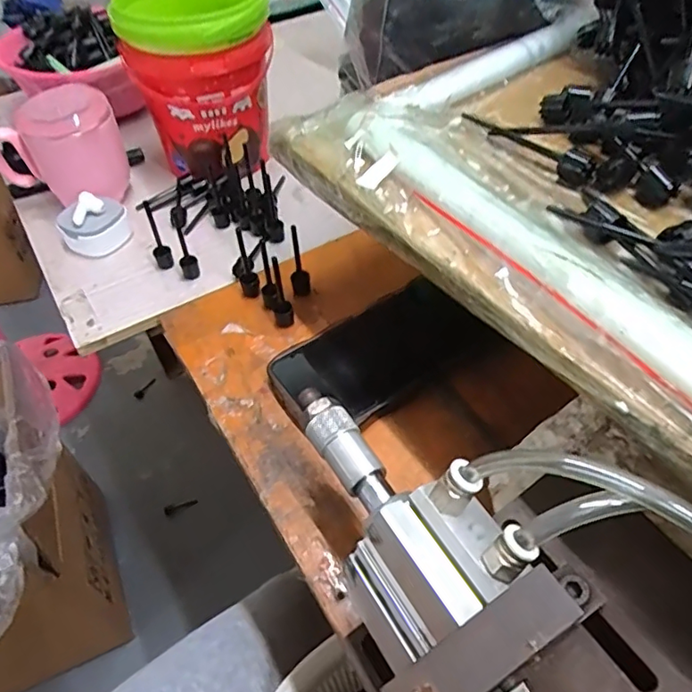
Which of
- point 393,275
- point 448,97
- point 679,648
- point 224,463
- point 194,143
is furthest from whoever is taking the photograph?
point 224,463

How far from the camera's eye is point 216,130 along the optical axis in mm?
502

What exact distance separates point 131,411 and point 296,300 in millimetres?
956

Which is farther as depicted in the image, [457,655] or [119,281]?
[119,281]

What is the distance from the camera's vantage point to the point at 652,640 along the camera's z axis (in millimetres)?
232

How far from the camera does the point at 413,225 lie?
0.28 meters

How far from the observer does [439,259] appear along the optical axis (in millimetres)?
265

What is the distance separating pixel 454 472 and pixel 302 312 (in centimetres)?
23.3

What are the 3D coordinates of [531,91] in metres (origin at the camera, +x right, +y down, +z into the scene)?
(0.123, -0.170, 0.371)

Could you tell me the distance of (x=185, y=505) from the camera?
1.09m

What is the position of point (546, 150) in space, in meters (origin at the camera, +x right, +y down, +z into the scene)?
(0.115, -0.113, 0.321)

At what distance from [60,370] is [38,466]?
69.3 centimetres

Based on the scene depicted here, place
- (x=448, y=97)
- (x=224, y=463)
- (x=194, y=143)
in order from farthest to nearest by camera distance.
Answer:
(x=224, y=463), (x=194, y=143), (x=448, y=97)

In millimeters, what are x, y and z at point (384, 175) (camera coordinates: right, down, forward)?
(21, -93, 302)

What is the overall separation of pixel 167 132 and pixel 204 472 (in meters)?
0.80

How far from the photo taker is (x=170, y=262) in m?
0.47

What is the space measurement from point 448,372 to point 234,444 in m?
0.15

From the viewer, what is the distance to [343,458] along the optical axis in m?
0.27

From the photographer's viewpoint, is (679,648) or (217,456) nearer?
(679,648)

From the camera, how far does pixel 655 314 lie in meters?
0.21

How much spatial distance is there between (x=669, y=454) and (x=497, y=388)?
0.576ft

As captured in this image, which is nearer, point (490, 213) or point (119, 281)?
point (490, 213)

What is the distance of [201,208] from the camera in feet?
1.70
